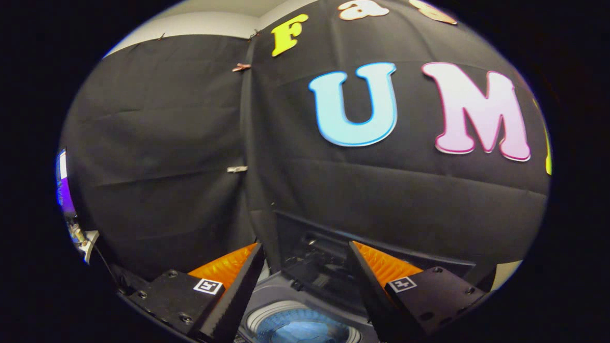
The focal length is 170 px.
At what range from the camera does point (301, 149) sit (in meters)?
0.675

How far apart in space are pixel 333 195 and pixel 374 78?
1.600 ft

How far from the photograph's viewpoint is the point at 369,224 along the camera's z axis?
20.28 inches

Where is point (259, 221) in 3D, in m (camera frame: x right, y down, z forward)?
(-0.265, 0.335, 0.930)

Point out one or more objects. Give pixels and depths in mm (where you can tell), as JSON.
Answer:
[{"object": "raised lid", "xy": [317, 257]}, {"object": "black cloth wall", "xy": [167, 180], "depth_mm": 648}, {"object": "washer", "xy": [273, 299]}, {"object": "washing machine", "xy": [302, 307]}]

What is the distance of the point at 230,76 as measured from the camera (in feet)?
2.668

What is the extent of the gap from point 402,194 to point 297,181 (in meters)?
0.425

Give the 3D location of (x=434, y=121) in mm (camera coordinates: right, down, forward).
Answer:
(345, -159, 340)

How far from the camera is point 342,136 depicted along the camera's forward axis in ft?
1.794

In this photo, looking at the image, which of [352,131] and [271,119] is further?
[271,119]

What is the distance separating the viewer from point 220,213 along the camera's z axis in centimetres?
86.2

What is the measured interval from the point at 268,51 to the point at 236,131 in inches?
23.26

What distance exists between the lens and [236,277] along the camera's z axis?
0.270ft

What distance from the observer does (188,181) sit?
0.728 meters

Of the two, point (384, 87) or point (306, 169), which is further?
point (306, 169)

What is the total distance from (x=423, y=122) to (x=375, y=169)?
0.724ft

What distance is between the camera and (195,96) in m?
0.696

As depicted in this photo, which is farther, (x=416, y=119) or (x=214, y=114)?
(x=214, y=114)
